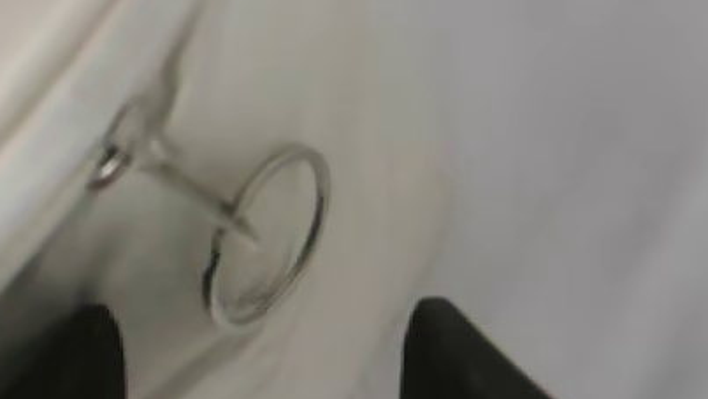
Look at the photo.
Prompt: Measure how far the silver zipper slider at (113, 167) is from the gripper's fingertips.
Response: 3.8 cm away.

